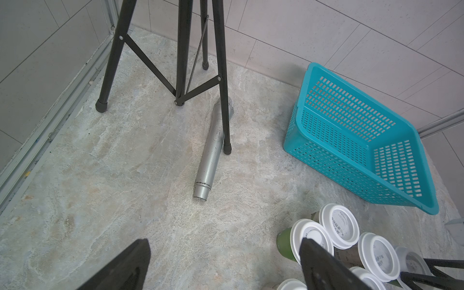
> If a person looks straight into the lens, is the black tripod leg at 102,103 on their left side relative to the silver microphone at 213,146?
no
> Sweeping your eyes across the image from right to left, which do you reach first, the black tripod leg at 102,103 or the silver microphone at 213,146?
the silver microphone
